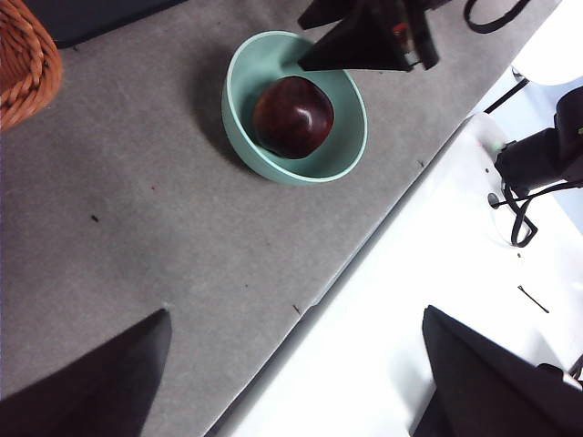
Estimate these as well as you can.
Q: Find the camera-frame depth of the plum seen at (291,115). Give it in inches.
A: That's 11.9 inches.
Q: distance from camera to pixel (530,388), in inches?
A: It's about 3.0 inches away.
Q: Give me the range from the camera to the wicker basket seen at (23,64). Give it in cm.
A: Looks like 21.8 centimetres.
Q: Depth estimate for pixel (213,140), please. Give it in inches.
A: It's 12.8 inches away.
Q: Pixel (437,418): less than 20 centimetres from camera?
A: no
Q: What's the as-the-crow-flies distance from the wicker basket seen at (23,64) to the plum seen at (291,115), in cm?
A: It's about 16.3 centimetres.
